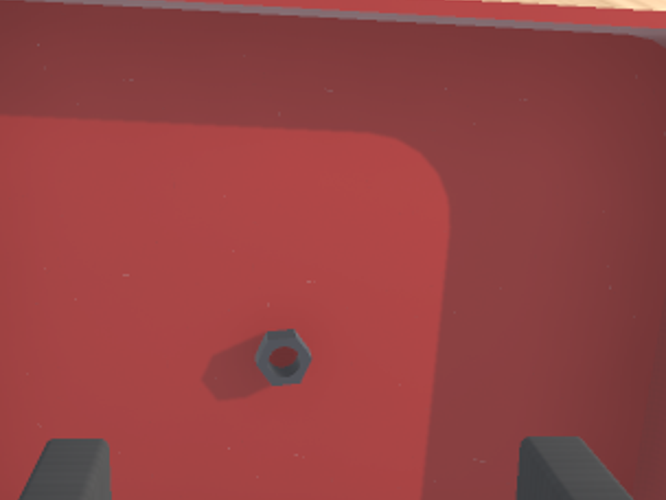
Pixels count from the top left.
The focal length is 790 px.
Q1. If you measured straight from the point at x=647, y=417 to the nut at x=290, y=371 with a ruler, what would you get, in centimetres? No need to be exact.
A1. approx. 10 centimetres

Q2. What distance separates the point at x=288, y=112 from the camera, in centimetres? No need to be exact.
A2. approx. 20 centimetres

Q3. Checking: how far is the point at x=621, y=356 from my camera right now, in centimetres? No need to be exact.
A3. approx. 23 centimetres

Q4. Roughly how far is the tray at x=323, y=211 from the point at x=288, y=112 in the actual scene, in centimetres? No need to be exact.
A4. approx. 3 centimetres

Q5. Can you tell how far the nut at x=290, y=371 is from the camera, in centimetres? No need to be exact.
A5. approx. 21 centimetres

